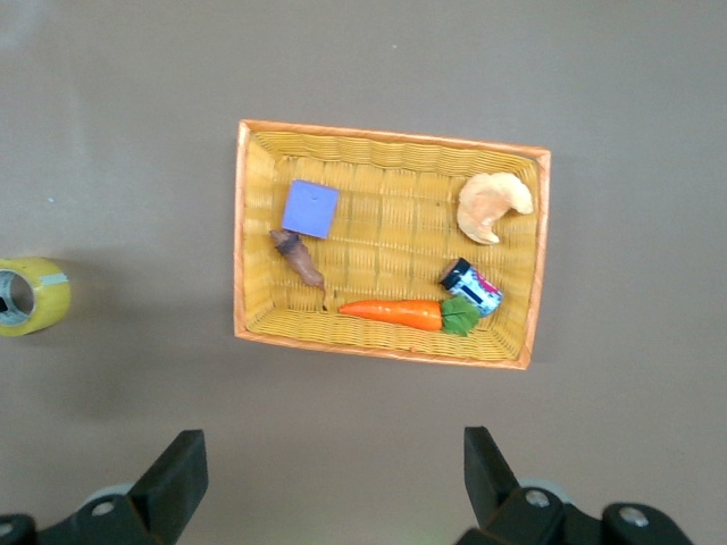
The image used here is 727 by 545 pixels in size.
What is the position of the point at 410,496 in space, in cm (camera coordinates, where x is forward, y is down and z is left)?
(66.7, 34.0, -6.8)

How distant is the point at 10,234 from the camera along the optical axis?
0.65m

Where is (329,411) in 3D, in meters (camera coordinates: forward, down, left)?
(0.657, 0.205, 0.054)

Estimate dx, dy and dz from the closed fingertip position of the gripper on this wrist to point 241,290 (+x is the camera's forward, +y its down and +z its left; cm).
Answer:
(40.8, -3.9, 15.1)

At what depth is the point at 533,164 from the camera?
554mm

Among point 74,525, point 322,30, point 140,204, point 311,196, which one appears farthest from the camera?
point 140,204

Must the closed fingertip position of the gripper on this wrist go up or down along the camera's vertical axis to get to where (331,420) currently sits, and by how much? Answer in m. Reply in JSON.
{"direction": "down", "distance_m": 0.160}

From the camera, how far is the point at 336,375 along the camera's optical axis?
65.0cm

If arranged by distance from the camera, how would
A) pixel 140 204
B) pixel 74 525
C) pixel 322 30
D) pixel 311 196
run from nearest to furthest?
pixel 74 525, pixel 311 196, pixel 322 30, pixel 140 204

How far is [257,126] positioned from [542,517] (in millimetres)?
537

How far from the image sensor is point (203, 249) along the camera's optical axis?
25.11 inches

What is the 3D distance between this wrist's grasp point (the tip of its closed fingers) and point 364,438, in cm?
53.0

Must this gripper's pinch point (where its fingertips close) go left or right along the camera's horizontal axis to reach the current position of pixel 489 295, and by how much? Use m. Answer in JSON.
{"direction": "right", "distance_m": 0.174}

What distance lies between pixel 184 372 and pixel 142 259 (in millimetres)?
180

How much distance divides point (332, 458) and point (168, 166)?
1.618ft

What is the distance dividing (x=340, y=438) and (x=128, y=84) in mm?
597

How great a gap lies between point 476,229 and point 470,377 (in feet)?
0.72

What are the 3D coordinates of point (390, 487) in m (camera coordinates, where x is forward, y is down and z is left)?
(0.667, 0.325, -0.037)

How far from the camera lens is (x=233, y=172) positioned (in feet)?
2.04

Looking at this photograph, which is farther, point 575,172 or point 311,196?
point 575,172

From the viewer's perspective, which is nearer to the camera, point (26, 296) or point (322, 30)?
point (322, 30)

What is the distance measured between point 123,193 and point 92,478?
17.68 inches

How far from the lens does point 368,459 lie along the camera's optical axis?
0.66m

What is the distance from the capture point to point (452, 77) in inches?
23.46

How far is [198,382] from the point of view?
0.66 metres

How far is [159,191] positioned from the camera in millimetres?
631
